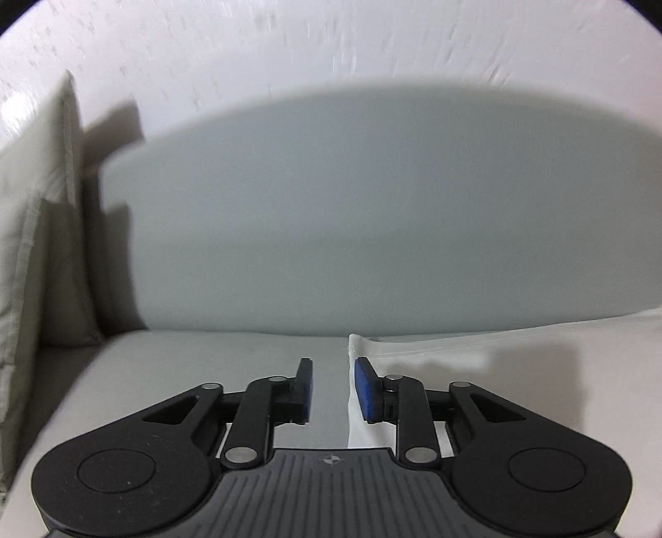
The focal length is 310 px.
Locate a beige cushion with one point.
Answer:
[33, 215]

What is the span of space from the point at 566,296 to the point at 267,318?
1.289 ft

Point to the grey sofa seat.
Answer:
[207,356]

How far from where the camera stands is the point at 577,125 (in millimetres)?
272

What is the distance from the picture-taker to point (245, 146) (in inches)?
14.58

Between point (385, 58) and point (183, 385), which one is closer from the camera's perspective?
point (183, 385)

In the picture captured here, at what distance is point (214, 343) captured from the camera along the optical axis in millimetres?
355

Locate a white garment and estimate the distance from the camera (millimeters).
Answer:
[497, 373], 258 millimeters

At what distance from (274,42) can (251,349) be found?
48.3 cm

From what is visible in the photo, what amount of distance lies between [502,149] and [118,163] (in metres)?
0.589

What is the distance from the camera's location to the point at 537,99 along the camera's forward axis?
283 mm

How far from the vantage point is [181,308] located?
0.441 meters

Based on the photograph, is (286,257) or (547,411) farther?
(286,257)

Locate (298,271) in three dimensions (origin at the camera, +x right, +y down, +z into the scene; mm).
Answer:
(-52, -30, 393)

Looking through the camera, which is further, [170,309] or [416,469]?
[170,309]

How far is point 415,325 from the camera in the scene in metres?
0.364

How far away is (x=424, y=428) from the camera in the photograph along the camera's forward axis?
7.3 cm

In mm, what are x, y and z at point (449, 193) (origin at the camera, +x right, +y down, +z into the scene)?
(129, -120, 334)

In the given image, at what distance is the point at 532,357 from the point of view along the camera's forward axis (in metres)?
0.261

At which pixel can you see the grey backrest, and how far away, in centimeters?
(352,215), 36.3 centimeters

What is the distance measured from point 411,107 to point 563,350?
1.071 feet
